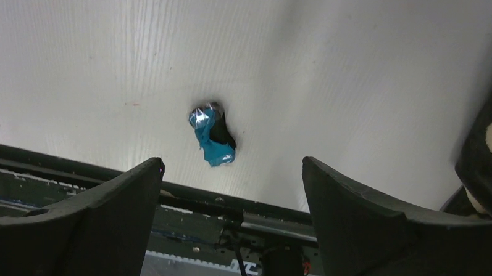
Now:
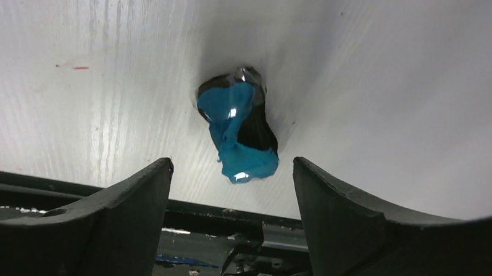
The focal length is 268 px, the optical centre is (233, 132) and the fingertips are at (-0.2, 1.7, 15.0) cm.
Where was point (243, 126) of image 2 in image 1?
[211, 130]
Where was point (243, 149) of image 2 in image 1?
[213, 143]
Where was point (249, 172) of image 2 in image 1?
[218, 158]
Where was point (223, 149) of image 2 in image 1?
[201, 143]
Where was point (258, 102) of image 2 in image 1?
[217, 118]
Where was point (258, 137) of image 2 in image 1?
[220, 136]
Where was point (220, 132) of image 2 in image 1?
[200, 134]
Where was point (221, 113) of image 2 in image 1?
[199, 124]
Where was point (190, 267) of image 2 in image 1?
[193, 243]
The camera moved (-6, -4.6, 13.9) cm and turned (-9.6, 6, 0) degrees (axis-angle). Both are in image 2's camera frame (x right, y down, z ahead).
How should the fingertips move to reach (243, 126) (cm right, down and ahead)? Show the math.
In image 1: (211, 130)
Lens distortion: small
With the camera's turn undone = (211, 130) rotated by (9.6, -6, 0) degrees = (182, 84)
Shift in x = 182 - 243 = -61 px
Pixels from centre = 182 - 233 = -51 px
Depth = (focal length * move right - pixels from centre * move ahead) / shift = (268 * (-6) - (-51) * 13.9) / (-61) = (-1608 - (-708.9)) / (-61) = -899.1 / (-61) = 14.7 cm
Right of the camera = (x - centre x) * depth / focal length = (243 - 233) * 14.7 / 268 = 0.5 cm
Down from the camera = (y - centre y) * depth / focal length = (126 - 132) * 14.7 / 268 = -0.3 cm
From the fingertips = (right, down, depth) - fingertips = (0.5, -0.3, 14.7) - (-0.2, 1.7, 15.0) = (0.7, -2.0, -0.3) cm
Between the fingers? maybe
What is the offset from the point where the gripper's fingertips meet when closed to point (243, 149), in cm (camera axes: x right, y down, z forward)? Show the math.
In image 1: (213, 143)
Lens distortion: small
With the camera's turn undone = (213, 143) rotated by (9.6, -6, 0) degrees = (184, 98)
Shift in x = 184 - 243 = -59 px
Pixels from centre = 184 - 233 = -49 px
Depth = (focal length * move right - pixels from centre * move ahead) / shift = (268 * (-6) - (-49) * 13.9) / (-59) = (-1608 - (-681.1)) / (-59) = -926.9 / (-59) = 15.7 cm
Right of the camera = (x - centre x) * depth / focal length = (243 - 233) * 15.7 / 268 = 0.6 cm
Down from the camera = (y - centre y) * depth / focal length = (149 - 132) * 15.7 / 268 = 1.0 cm
From the fingertips = (right, down, depth) - fingertips = (0.6, 1.0, 15.7) - (-0.2, 1.7, 15.0) = (0.8, -0.7, 0.7) cm
Between the fingers? maybe
